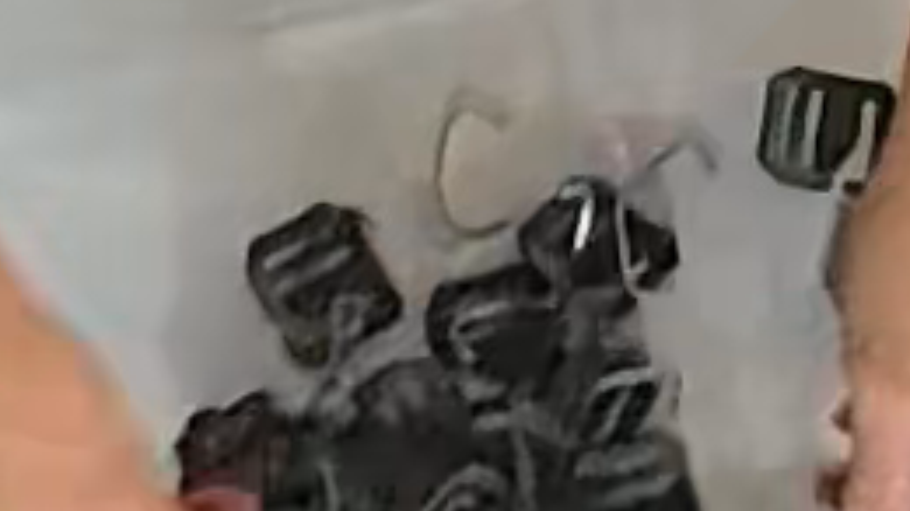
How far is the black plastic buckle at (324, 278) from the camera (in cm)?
47.6
